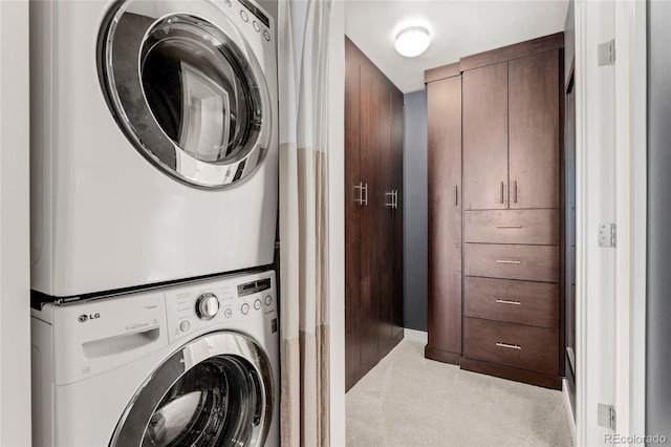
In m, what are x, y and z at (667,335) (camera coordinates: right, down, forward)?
(0.89, 0.30, 0.90)

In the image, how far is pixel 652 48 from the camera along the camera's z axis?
1.00 meters

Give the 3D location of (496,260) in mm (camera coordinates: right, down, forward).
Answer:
(1160, 268, 2430)

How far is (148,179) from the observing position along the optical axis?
78cm

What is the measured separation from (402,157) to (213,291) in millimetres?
2536

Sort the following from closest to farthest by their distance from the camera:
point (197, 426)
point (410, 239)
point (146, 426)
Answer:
point (146, 426) < point (197, 426) < point (410, 239)

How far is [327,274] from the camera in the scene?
1228 millimetres

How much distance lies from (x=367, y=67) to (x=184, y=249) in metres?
2.13

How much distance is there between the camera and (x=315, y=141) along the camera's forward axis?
1198mm

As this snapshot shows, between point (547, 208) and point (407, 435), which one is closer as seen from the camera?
point (407, 435)

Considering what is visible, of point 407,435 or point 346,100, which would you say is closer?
point 407,435

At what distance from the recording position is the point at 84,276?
682 millimetres

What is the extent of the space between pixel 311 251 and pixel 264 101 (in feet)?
1.70

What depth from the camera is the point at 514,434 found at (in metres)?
1.73

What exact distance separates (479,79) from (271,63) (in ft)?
6.34

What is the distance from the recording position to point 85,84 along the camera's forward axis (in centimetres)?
67

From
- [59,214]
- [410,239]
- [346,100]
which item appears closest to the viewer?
[59,214]

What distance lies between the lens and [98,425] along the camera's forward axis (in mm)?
681

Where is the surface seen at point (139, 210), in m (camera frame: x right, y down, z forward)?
(-0.44, -0.03, 0.76)

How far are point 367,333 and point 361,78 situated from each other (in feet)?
6.06

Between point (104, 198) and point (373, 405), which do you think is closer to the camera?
point (104, 198)

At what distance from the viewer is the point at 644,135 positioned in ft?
3.48

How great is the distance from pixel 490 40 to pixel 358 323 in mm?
2161
